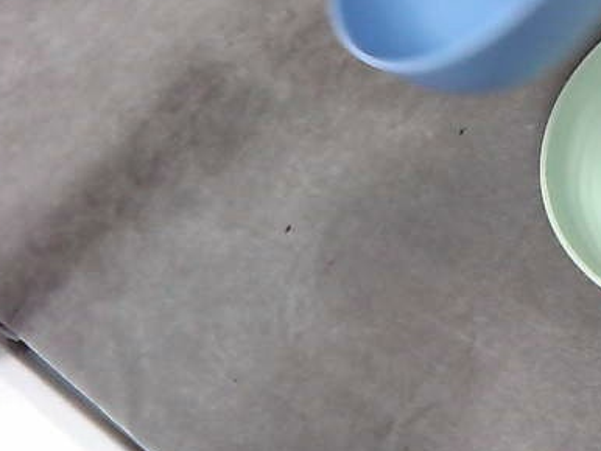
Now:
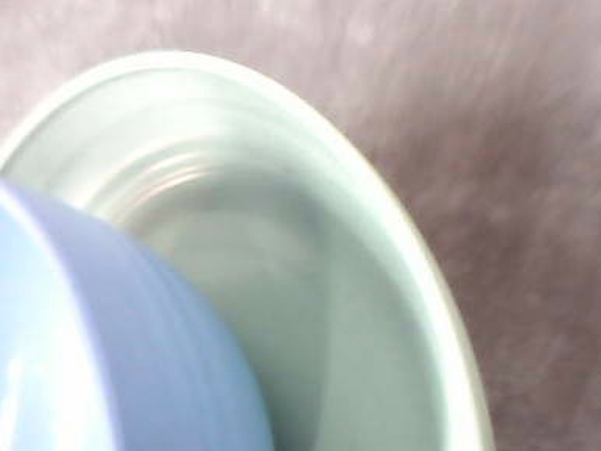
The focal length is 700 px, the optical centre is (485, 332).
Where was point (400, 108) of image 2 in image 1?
out of view
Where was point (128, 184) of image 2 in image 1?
out of view
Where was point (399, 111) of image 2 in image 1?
out of view
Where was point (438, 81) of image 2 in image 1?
out of view
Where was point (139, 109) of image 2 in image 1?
out of view
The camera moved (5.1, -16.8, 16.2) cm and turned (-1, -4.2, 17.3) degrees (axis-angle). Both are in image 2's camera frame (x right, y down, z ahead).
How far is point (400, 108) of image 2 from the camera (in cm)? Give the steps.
In image 1: out of view, so can't triangulate
Depth by eye ~ 27.1 cm
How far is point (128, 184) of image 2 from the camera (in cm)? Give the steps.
In image 1: out of view, so can't triangulate
Depth by eye ~ 18.0 cm
